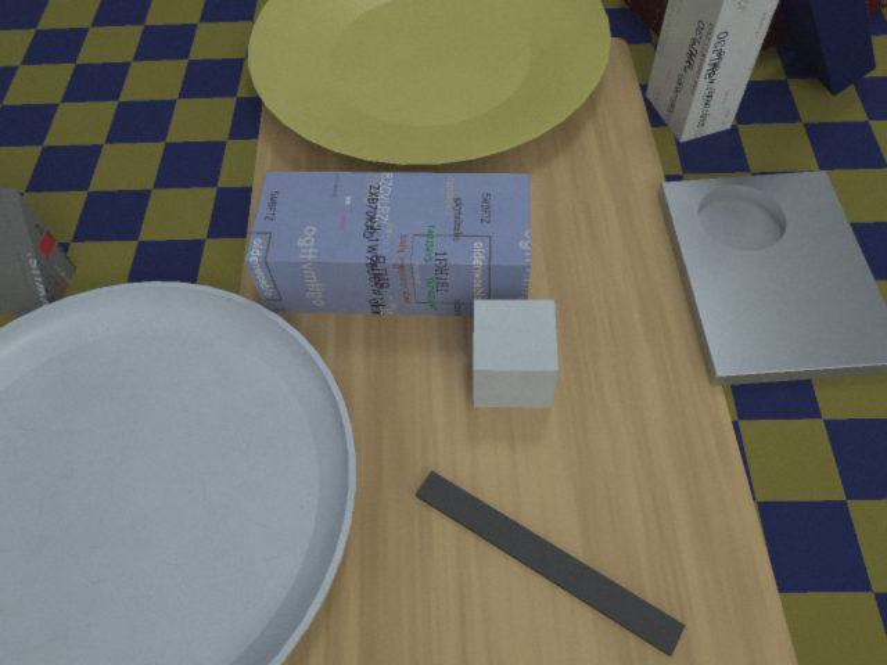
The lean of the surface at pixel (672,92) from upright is 0 degrees.
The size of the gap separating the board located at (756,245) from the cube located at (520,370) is 7.3 cm.
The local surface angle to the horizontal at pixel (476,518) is 0 degrees.
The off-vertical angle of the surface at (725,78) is 0 degrees.
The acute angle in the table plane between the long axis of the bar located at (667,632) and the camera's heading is 53 degrees.
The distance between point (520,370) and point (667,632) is 11.9 cm.
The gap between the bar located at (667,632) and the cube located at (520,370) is 3.8 cm.
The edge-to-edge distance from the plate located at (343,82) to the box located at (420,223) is 2.9 cm.
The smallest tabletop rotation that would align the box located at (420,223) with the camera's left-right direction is 3 degrees.
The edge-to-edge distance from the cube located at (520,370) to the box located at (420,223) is 1.4 cm.
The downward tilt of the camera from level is 58 degrees.
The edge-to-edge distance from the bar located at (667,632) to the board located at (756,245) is 10.7 cm.
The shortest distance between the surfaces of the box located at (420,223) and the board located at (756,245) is 7.6 cm.
